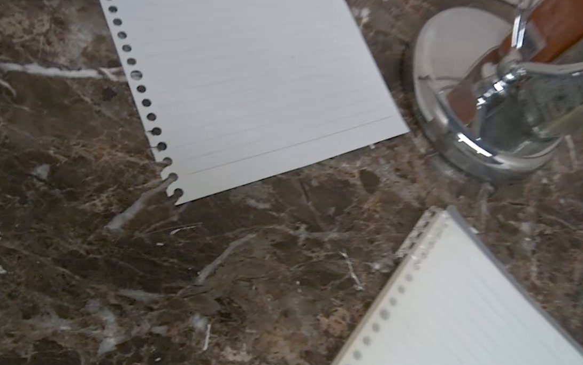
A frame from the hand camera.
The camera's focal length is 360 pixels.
Which of these two is further from the camera: the spot at (394, 62), the spot at (269, 313)? The spot at (394, 62)
the depth at the spot at (246, 33)? Around 265 millimeters
How far apart are the spot at (246, 33) and the spot at (394, 62) in real space, point to point? Around 120 millimeters
